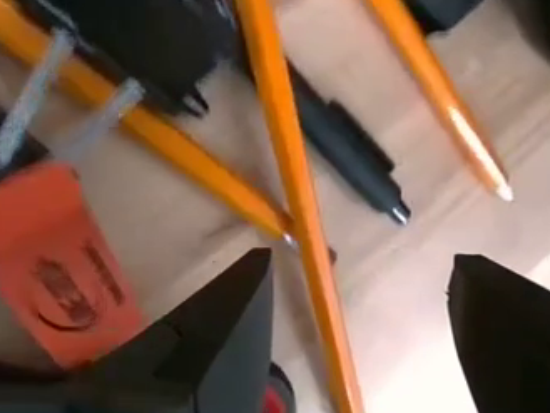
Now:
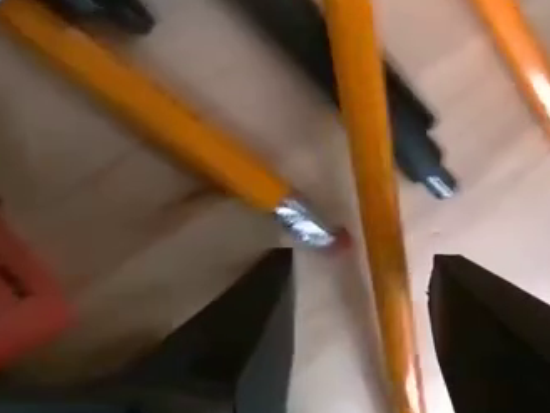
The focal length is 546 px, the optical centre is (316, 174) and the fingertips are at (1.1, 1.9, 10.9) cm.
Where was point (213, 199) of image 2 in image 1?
[240, 227]
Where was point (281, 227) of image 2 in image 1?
[285, 247]
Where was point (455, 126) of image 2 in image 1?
[408, 169]
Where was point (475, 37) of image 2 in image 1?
[420, 104]
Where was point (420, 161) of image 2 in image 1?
[385, 197]
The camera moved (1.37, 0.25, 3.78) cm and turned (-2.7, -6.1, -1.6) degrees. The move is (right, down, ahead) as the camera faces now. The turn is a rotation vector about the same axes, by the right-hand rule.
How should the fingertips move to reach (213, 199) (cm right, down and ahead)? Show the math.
In image 1: (240, 227)
Lens distortion: small
With the camera's turn undone = (240, 227) rotated by (2.7, 6.1, 1.6) degrees = (298, 199)
Parallax in x = 298 - 213 = 85 px
Pixels from centre = 298 - 316 = -18 px
Depth = (focal length * move right - pixels from centre * move ahead) / parallax = (546 * 1.37 - (-18) * 3.78) / 85 = (748.02 - (-68.04)) / 85 = 816.06 / 85 = 9.6 cm
Right of the camera = (x - centre x) * depth / focal length = (213 - 316) * 9.6 / 546 = -1.8 cm
Down from the camera = (y - centre y) * depth / focal length = (199 - 174) * 9.6 / 546 = 0.4 cm
Offset = (right, down, depth) - fingertips = (-1.8, 0.4, 9.6) - (1.1, 1.9, 10.9) = (-2.9, -1.5, -1.3) cm
Would closing now pinch that exact spot? maybe
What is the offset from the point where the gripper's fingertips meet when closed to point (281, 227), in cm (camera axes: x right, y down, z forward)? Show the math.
In image 1: (285, 247)
Lens distortion: small
With the camera's turn undone = (285, 247) rotated by (2.7, 6.1, 1.6) degrees = (342, 221)
Parallax in x = 342 - 281 = 61 px
Pixels from centre = 342 - 316 = 26 px
Depth = (focal length * move right - pixels from centre * move ahead) / parallax = (546 * 1.37 - 26 * 3.78) / 61 = (748.02 - 98.28) / 61 = 649.74 / 61 = 10.7 cm
Right of the camera = (x - centre x) * depth / focal length = (281 - 316) * 10.7 / 546 = -0.7 cm
Down from the camera = (y - centre y) * depth / focal length = (227 - 174) * 10.7 / 546 = 1.0 cm
Offset = (right, down, depth) - fingertips = (-0.7, 1.0, 10.7) - (1.1, 1.9, 10.9) = (-1.8, -0.9, -0.2) cm
Would closing now pinch that exact spot? yes
